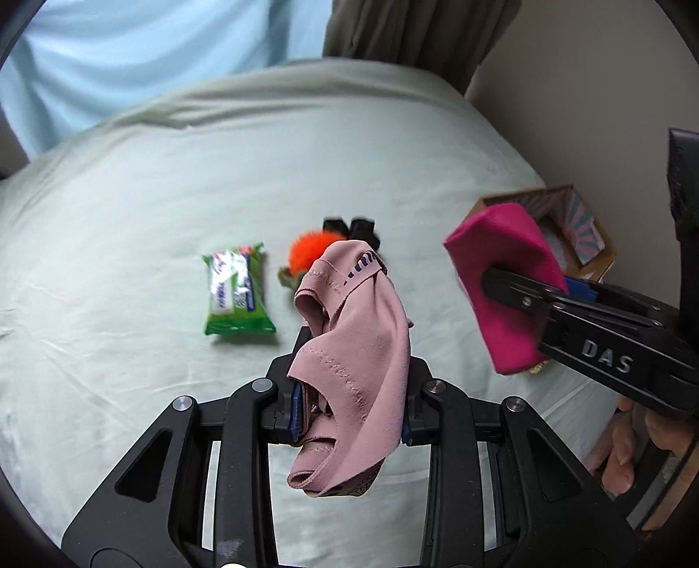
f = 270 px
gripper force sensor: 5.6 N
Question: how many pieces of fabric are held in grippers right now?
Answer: two

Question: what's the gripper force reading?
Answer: 5.6 N

Question: So how far is the dusty-pink garment at pixel (354, 350) from the green wipes packet at pixel (238, 290)? Use a full sentence.
Answer: A string stretched from the dusty-pink garment at pixel (354, 350) to the green wipes packet at pixel (238, 290) would measure 19.1 centimetres.

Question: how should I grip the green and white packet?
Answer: gently, so it doesn't tear

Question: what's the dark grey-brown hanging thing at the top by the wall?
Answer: a curtain

Question: the point at (302, 270) further from lens than the bed at pixel (131, 183)
Return a boolean.
Answer: False

